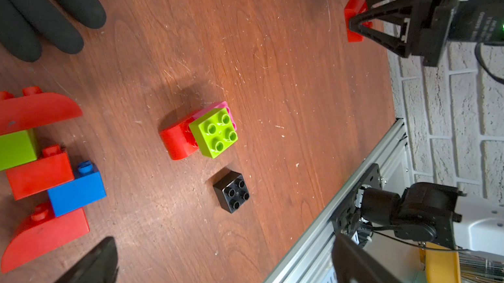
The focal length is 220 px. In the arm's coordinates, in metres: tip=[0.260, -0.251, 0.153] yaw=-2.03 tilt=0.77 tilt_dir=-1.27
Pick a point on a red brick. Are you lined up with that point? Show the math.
Red brick: at (351, 33)
Where the gripper would land if lowered vertically: (141, 176)
Gap right in the image ≈ 0.297 m
Gap up in the image ≈ 0.179 m
Image right, in the arm's axes = (cos(yaw), sin(yaw)) = (cos(-2.03), sin(-2.03)) = (-0.443, -0.896)
Image up, in the arm's axes = (-sin(yaw), cos(yaw)) = (0.896, -0.443)
Move = gap right × image right + gap up × image up = 0.297 × (-0.443, -0.896) + 0.179 × (0.896, -0.443) = (0.029, -0.345) m
New position = tip + move = (0.260, -0.251) + (0.029, -0.345) = (0.289, -0.596) m
Distance to move = √(0.029² + (-0.345)²) = 0.346 m
Lined up (within 0.02 m)? 0.346 ≥ 0.02, so no
